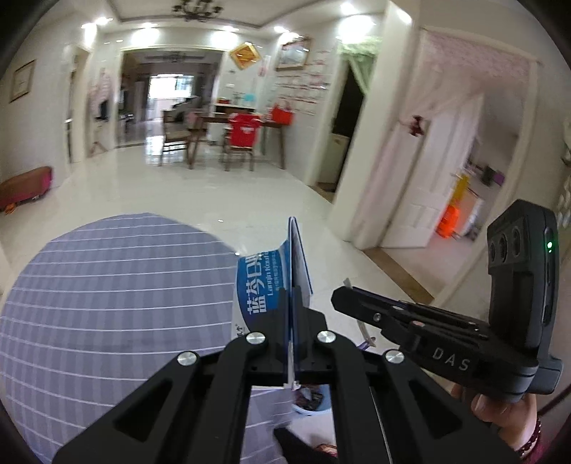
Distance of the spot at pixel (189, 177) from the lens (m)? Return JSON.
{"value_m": 2.56}
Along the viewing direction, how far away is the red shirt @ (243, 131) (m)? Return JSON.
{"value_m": 2.70}
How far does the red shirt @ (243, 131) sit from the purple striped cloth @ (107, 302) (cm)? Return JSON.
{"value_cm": 294}
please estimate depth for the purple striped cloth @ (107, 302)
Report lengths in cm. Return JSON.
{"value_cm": 25}
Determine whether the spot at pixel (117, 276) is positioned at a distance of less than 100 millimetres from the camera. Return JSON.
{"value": false}
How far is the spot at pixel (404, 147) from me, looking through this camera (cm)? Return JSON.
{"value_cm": 146}
